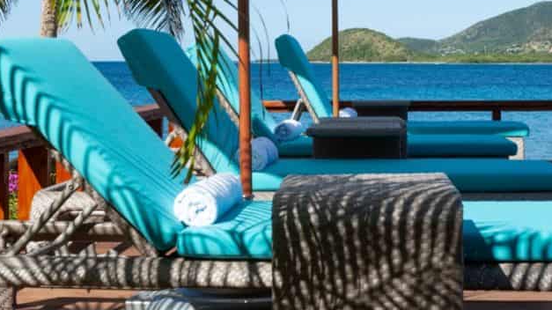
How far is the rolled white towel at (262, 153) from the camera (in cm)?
395.5
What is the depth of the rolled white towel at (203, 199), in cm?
257.8
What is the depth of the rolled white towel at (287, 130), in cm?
522.3
